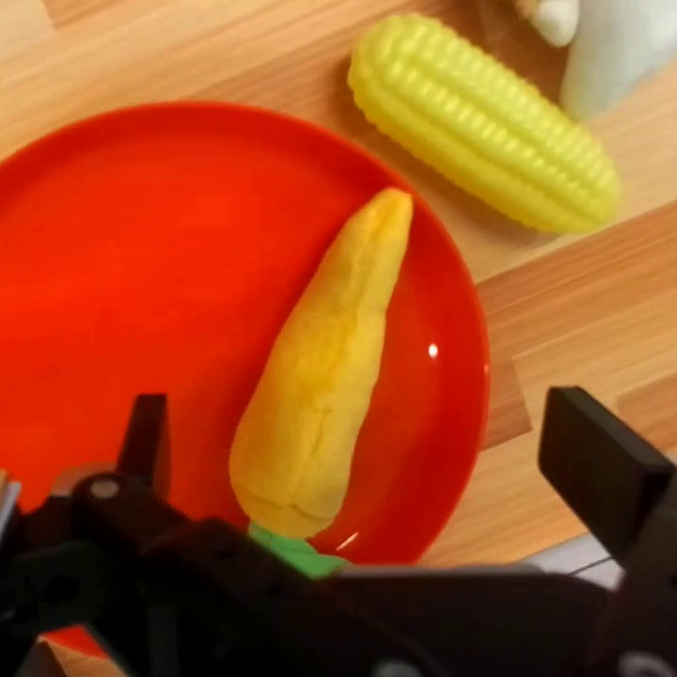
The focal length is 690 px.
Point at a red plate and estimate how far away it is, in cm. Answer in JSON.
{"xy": [82, 274], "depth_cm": 22.0}
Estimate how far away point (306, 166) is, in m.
0.21
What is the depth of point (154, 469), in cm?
12.5
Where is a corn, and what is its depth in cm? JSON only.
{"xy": [486, 126], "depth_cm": 19.4}
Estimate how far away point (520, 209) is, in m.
0.21
